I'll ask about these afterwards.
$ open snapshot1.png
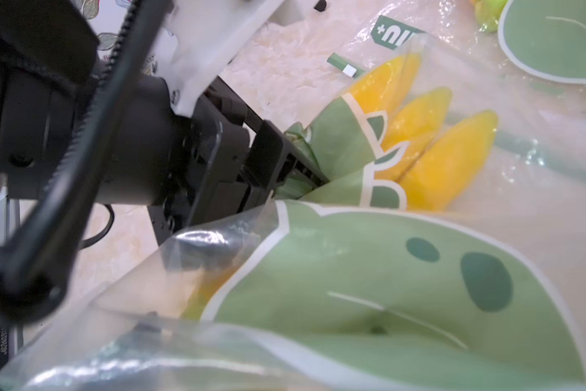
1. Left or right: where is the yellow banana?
right
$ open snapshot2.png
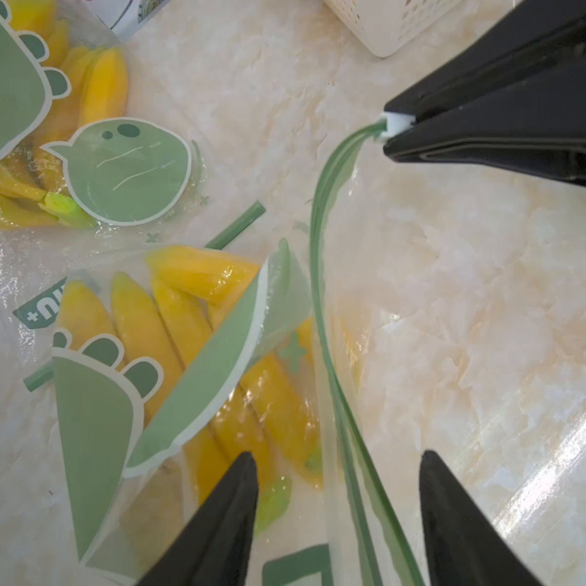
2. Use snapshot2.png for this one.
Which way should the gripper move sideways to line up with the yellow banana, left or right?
left
